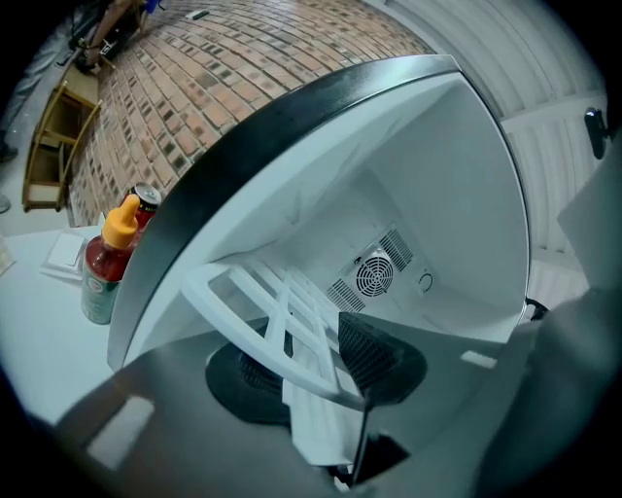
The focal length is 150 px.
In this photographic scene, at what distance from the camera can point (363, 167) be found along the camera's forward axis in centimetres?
24.6

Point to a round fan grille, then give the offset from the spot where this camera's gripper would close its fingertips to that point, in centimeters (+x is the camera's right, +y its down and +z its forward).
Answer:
(374, 274), offset (11.1, 0.3, 15.6)

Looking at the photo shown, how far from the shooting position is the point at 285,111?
4.1cm

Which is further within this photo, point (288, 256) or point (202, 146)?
point (202, 146)

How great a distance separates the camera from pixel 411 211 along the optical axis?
0.244 m

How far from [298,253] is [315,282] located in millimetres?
63

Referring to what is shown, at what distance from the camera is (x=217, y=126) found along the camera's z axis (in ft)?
1.011

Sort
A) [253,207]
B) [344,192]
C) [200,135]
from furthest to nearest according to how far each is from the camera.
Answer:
[200,135] > [344,192] > [253,207]

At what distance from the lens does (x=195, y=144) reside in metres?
0.308

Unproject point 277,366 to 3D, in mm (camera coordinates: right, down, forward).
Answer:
(-13, 47, 46)

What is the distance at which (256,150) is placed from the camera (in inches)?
1.65

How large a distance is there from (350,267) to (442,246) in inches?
7.40

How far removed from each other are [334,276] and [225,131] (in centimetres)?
47.8

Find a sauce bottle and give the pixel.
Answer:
(104, 265)

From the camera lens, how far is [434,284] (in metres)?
0.294

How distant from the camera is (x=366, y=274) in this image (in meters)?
0.270

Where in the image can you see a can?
(146,197)

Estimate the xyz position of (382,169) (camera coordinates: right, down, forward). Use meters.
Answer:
(0.124, -0.134, 0.228)

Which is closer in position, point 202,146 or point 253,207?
point 253,207

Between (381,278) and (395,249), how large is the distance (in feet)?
0.216
